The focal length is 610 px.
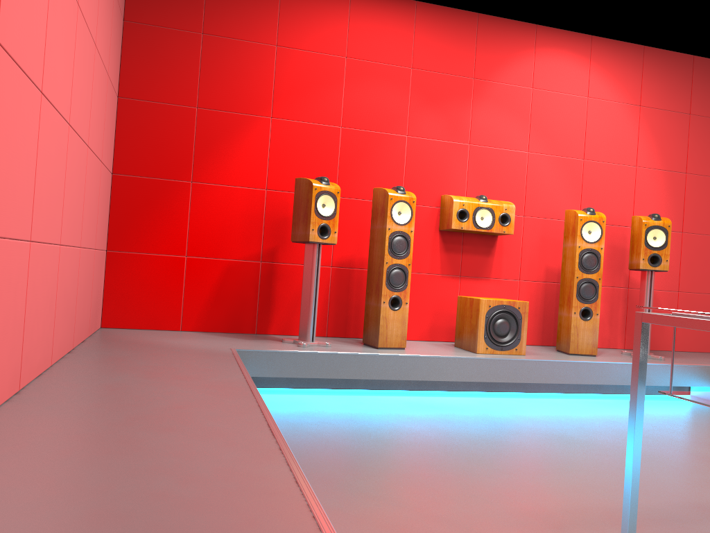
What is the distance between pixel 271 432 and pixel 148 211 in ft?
8.80

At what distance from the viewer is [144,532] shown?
41.9 inches

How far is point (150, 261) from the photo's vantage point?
13.3ft

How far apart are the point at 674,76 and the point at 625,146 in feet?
2.55

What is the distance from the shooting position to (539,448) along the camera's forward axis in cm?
274

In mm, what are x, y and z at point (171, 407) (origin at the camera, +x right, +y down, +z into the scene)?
(-591, 453, 1982)

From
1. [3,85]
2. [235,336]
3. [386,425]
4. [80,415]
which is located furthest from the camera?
[235,336]

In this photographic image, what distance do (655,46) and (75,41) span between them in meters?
4.54

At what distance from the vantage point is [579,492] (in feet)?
7.17

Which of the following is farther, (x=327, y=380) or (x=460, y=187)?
(x=460, y=187)

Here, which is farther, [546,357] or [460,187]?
[460,187]

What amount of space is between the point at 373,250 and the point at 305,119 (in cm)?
108

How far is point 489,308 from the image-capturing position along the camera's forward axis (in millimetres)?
4032

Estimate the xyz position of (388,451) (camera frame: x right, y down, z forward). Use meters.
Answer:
(0.14, 0.76, 2.53)

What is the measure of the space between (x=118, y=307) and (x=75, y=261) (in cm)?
116

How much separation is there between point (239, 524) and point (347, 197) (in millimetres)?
3421

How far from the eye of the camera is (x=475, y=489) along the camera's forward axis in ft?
7.01

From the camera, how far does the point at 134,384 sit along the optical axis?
2.29 metres

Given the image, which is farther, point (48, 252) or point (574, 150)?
point (574, 150)

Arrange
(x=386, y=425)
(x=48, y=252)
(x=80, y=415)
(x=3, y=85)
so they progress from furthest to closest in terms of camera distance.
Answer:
(x=386, y=425) > (x=48, y=252) > (x=80, y=415) > (x=3, y=85)

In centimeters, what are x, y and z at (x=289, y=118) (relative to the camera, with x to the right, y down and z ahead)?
(-46, -103, 429)

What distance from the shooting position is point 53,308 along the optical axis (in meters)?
2.49

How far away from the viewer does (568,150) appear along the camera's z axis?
4.87 metres
